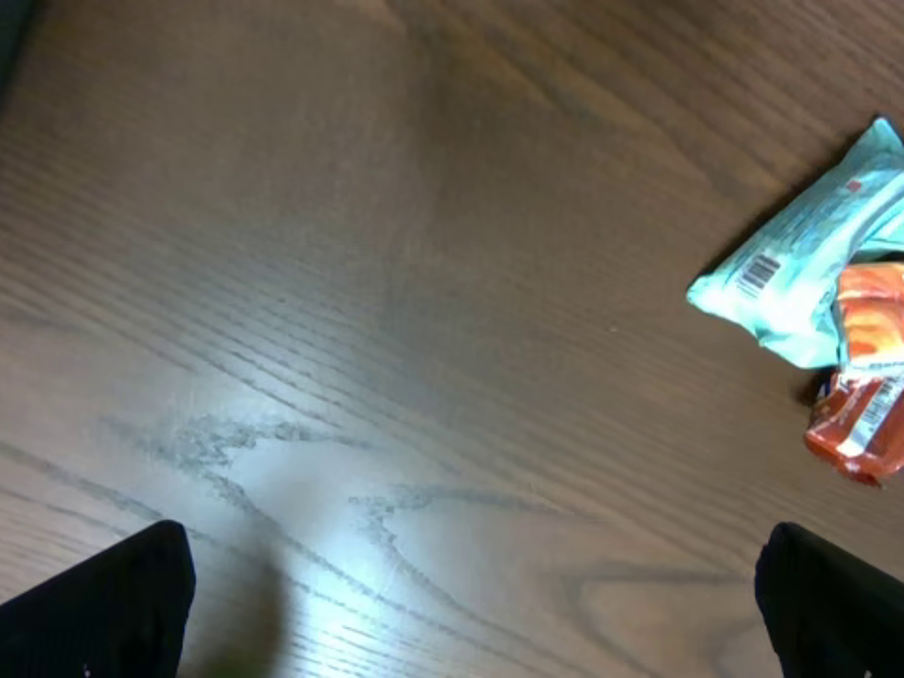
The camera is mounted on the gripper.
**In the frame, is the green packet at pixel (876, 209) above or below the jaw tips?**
above

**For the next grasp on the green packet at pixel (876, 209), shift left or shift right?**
right

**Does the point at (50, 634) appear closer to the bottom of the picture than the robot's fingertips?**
yes

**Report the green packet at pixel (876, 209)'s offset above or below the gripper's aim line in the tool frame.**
up 0.3 inches

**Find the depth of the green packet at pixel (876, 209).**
roughly 10.3 inches

